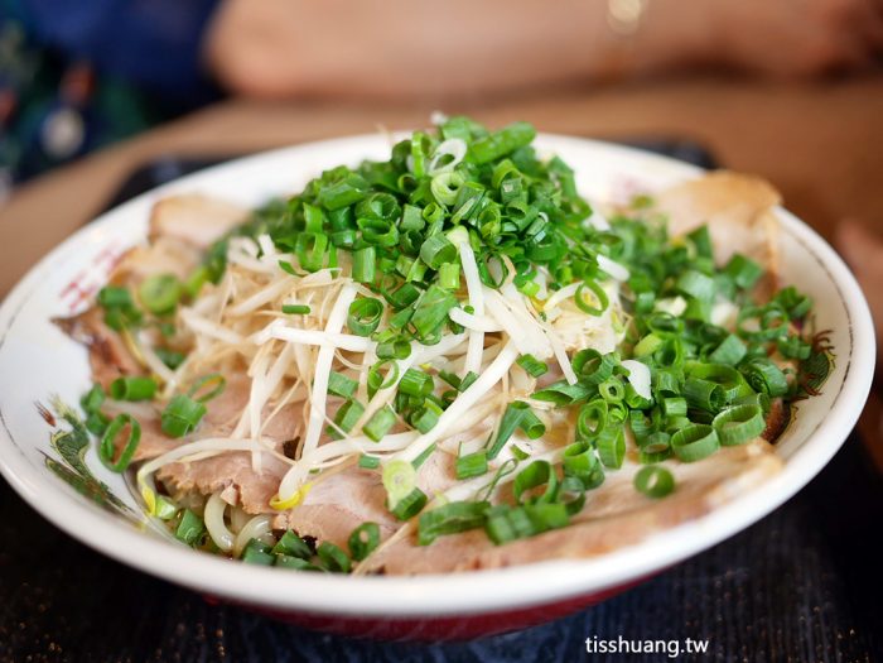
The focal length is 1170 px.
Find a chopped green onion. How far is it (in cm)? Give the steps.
Pixel: (450, 520)
Edge pixels: (418, 532), (490, 507)
Size in the image = √((490 - 418)² + (532 - 507)²) = 76 px
Physical size ≈ 1.9 cm
Depth = focal length × physical size / size in the image = 1170 × 1.9 / 76 = 29.2 cm
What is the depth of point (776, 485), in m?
0.273
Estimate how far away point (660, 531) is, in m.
0.264
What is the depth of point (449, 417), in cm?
31.0
